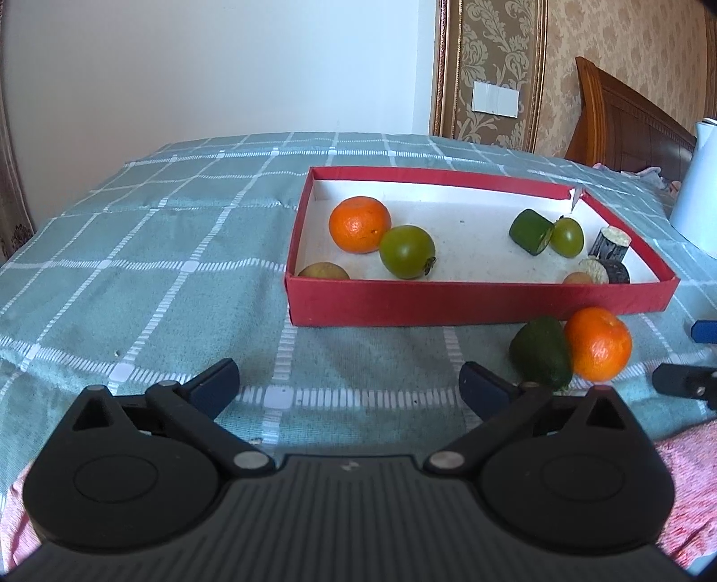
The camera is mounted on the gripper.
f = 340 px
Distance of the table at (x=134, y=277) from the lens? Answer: 21.5 cm
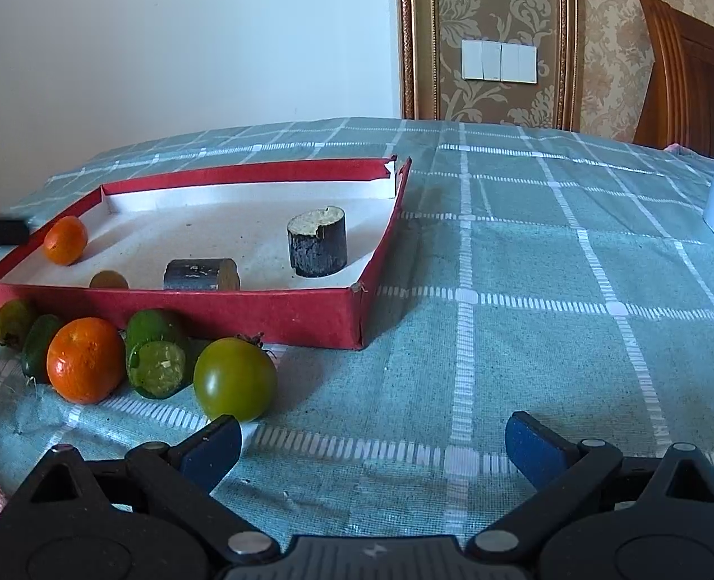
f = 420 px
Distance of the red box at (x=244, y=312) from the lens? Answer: 19.0 cm
